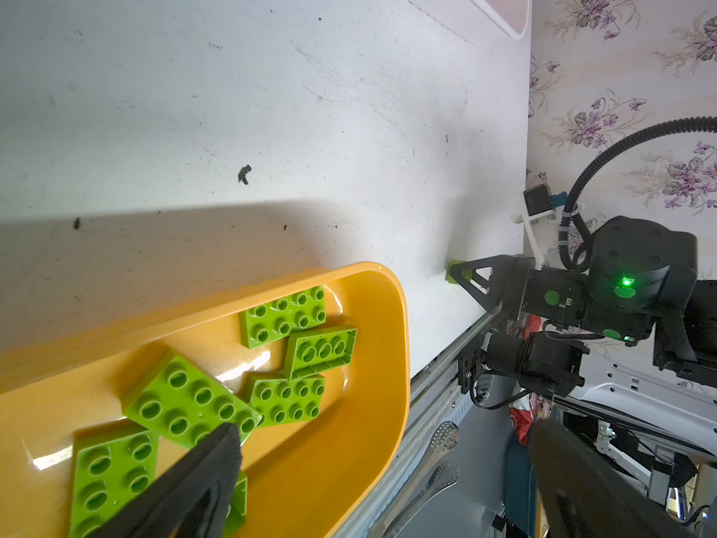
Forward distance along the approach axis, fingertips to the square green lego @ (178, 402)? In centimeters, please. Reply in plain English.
The gripper's remaining advance to be level with the square green lego @ (178, 402) is 4.9 centimeters.
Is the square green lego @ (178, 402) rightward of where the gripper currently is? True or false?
False
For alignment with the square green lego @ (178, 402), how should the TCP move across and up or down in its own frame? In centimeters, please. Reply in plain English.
Aligning the claw with the square green lego @ (178, 402) in the gripper's frame takes 11.2 centimeters left and 4.4 centimeters down.
